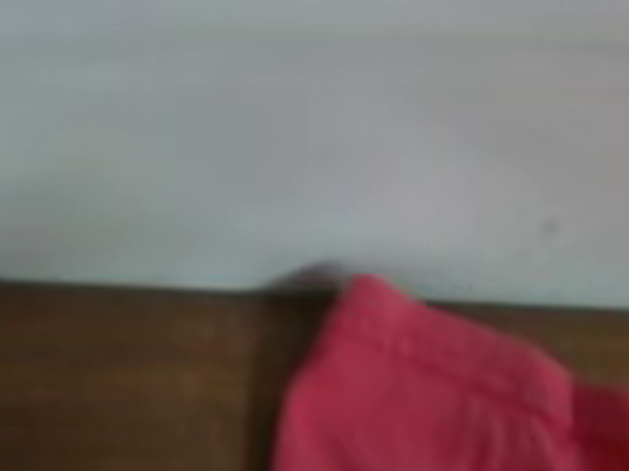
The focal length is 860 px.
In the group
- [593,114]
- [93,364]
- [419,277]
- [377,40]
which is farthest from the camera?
[419,277]

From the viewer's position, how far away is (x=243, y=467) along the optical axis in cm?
19.2

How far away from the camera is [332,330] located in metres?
0.208

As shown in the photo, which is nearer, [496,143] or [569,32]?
[569,32]

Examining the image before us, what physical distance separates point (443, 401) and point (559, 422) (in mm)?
28

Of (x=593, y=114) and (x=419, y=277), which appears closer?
(x=593, y=114)

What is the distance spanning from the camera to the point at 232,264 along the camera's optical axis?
8.34 inches

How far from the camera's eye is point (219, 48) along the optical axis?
15.6cm

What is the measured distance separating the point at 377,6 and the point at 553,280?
109 millimetres

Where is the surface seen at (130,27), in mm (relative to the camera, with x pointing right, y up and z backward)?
(-32, 36, -151)

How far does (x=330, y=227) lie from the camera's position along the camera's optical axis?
203mm

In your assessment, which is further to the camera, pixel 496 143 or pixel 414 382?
pixel 414 382

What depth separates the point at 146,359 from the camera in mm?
203

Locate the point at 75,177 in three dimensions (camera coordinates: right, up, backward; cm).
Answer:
(-5.0, 1.2, -18.2)

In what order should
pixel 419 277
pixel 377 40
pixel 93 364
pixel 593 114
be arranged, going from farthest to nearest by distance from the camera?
pixel 419 277, pixel 93 364, pixel 593 114, pixel 377 40

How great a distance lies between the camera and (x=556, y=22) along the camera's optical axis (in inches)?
6.14

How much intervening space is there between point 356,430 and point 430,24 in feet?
0.309

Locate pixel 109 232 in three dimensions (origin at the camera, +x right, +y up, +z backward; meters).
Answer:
(-0.047, 0.001, -0.198)

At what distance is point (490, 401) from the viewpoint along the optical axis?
0.671 feet

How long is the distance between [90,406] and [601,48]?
132mm

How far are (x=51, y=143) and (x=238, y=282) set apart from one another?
0.064m

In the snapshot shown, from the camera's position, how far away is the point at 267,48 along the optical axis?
15.7 cm

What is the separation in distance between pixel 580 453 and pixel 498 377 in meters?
0.026
